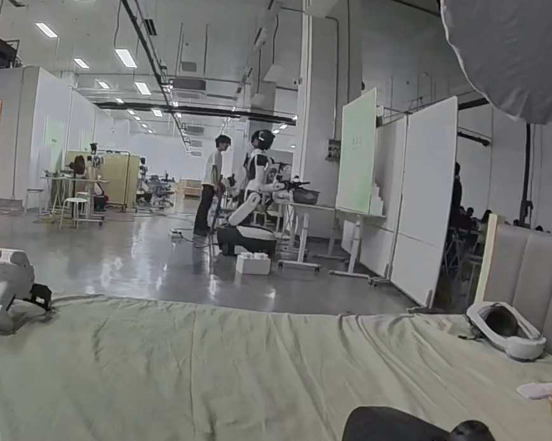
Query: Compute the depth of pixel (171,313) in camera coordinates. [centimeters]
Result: about 91.8 cm
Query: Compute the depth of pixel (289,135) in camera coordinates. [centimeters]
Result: about 745.8 cm
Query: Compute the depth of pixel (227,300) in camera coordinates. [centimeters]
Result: about 275.2 cm
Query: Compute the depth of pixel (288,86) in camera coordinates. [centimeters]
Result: about 733.2 cm
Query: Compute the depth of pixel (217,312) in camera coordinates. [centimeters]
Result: about 98.3 cm
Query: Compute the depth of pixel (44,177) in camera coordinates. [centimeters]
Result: about 595.3 cm
